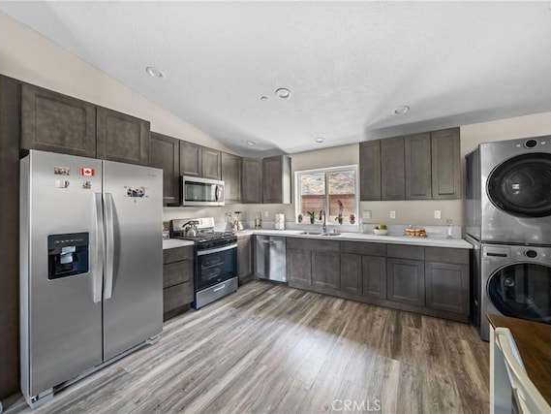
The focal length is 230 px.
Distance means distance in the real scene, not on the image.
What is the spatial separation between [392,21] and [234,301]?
3.44 meters

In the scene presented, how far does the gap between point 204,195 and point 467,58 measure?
10.9 feet

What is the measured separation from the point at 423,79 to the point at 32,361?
387 cm

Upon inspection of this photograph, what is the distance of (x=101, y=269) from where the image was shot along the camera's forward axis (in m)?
1.93

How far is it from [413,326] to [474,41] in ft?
8.78

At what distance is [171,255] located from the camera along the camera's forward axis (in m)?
2.73

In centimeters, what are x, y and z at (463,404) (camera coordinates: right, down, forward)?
(123, 129, 142)

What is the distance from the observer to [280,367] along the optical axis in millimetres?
1878

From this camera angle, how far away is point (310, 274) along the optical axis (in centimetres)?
346

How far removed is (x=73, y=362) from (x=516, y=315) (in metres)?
3.75

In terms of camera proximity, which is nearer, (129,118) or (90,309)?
(90,309)

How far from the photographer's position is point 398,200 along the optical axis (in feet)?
10.0

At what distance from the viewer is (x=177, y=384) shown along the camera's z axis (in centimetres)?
176

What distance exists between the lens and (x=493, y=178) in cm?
205

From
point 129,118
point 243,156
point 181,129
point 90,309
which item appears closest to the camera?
point 90,309

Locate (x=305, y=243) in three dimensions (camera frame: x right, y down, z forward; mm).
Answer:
(483, 571, 3510)

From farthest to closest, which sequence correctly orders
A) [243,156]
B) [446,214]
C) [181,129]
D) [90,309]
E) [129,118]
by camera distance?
1. [243,156]
2. [181,129]
3. [446,214]
4. [129,118]
5. [90,309]

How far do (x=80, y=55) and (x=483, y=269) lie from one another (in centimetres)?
468

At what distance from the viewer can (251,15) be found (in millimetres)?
1778

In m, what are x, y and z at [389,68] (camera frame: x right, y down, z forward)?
(1.07, -1.29, 2.07)

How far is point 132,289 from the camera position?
2.16 m

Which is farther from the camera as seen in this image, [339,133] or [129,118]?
[339,133]

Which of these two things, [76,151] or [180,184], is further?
[180,184]
